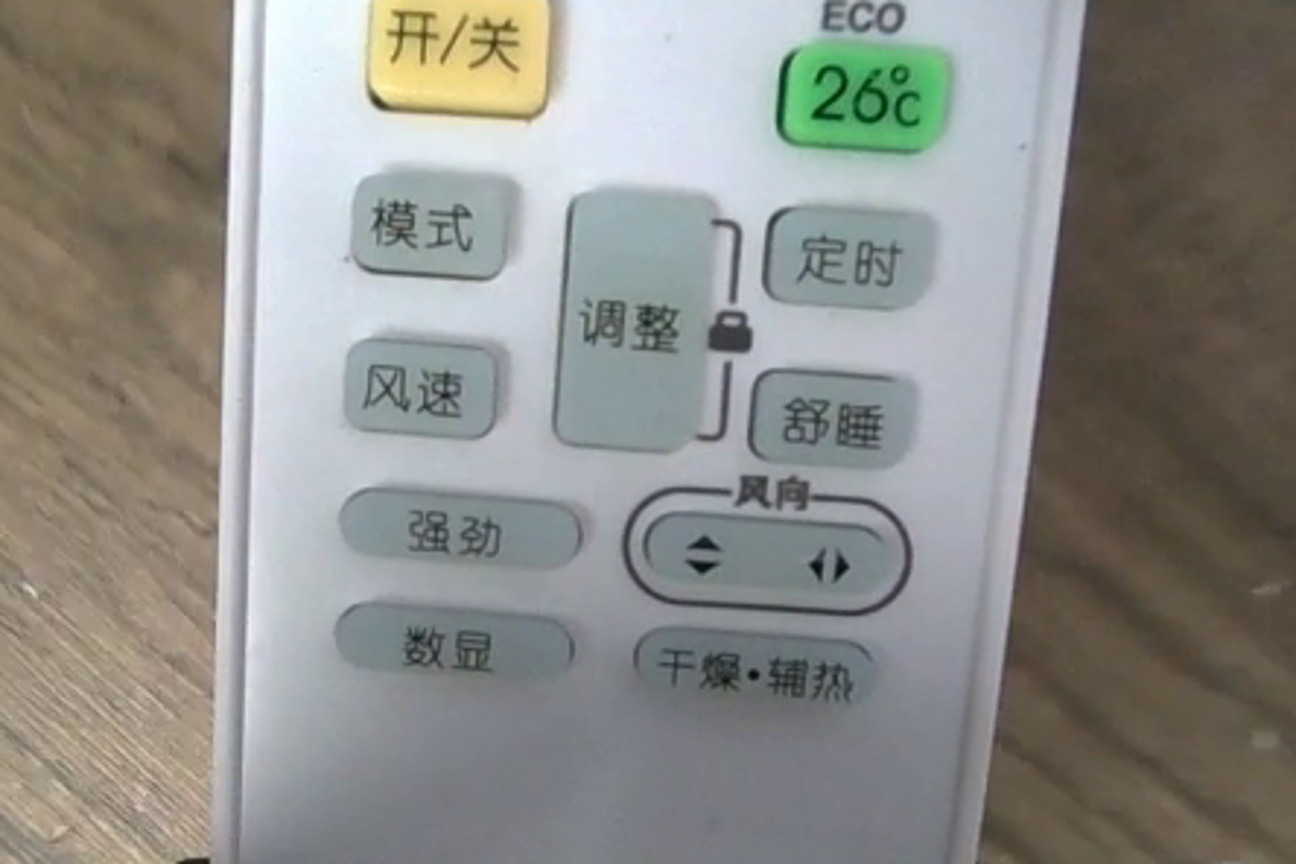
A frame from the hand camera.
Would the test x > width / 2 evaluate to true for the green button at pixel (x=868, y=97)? Yes
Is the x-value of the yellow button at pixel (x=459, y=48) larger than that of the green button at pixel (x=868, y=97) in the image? No
